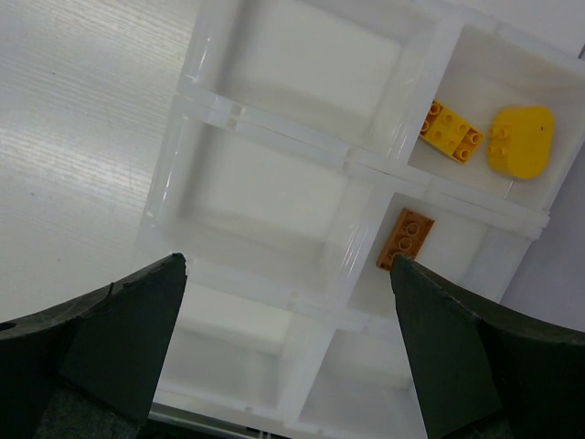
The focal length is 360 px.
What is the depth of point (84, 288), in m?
0.36
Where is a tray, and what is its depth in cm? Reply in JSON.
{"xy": [274, 137], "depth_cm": 26.2}
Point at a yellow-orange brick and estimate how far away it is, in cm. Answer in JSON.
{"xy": [451, 130], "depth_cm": 31.5}
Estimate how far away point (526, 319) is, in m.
0.08
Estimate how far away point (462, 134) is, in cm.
31.7
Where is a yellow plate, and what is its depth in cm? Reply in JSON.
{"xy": [521, 140], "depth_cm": 31.1}
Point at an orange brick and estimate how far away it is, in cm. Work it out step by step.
Position in the image: (405, 238)
Opposite edges: (389, 235), (419, 250)
Size in the image = √((419 − 389)² + (250 − 235)²) = 34 px
Actual size ≈ 3.5 cm
Distance from the camera = focal length × actual size / size in the image = 360 × 3.5 / 34 = 37.1 cm
